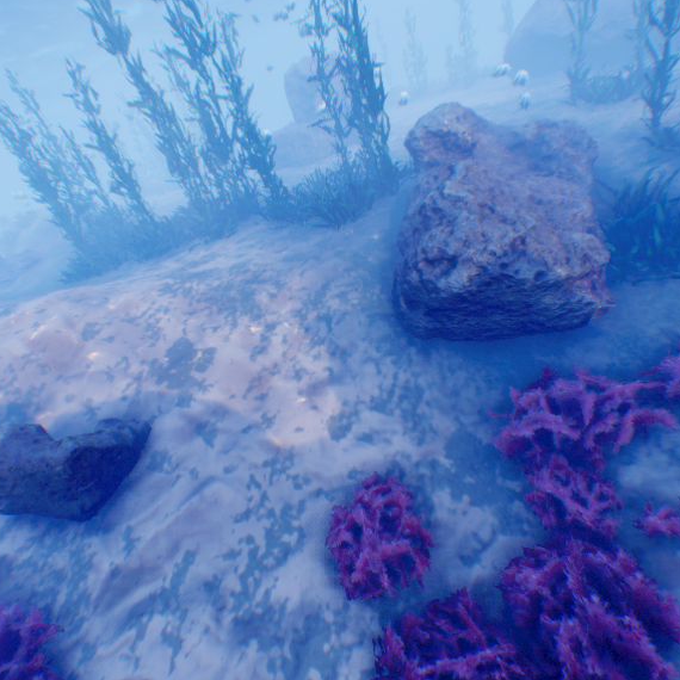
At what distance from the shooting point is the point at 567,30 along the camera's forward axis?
56.4 feet

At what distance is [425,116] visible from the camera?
31.1 feet

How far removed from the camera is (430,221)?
7.01 m

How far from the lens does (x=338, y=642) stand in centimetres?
450

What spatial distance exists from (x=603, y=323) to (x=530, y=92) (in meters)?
16.8

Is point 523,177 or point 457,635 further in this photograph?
point 523,177

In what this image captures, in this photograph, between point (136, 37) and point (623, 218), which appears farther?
point (136, 37)

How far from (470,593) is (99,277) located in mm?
14017

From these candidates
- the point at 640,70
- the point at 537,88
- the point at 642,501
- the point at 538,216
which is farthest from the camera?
the point at 537,88

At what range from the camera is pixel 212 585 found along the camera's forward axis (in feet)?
16.4

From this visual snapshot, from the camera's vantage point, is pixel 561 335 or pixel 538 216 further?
pixel 538 216

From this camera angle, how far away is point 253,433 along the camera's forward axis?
633cm

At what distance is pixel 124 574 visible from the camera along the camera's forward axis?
5.23m

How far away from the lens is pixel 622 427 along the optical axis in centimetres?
506

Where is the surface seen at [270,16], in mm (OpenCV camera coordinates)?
(-9095, -41873, 48678)

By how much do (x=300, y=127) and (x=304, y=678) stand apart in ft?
72.2

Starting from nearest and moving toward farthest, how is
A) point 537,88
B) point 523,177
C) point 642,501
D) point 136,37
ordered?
point 642,501, point 523,177, point 537,88, point 136,37

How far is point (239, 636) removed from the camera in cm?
457

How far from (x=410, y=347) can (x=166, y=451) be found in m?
4.66

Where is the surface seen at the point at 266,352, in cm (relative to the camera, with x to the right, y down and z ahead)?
(-143, 24, 733)

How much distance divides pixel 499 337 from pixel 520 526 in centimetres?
310

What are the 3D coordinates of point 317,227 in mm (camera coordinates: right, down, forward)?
(-616, -3058, 10290)

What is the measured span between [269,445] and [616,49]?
2127 cm
